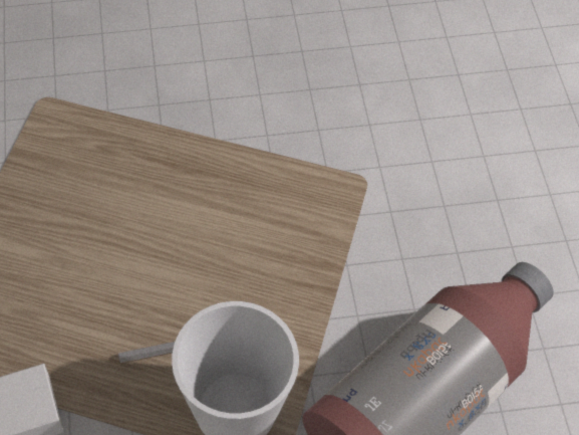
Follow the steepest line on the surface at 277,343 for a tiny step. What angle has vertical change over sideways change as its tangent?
82°.
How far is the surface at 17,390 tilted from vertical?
90°.
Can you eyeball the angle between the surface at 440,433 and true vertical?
33°.
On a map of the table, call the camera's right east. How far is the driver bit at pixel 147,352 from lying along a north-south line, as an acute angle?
72°.
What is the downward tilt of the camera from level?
58°.
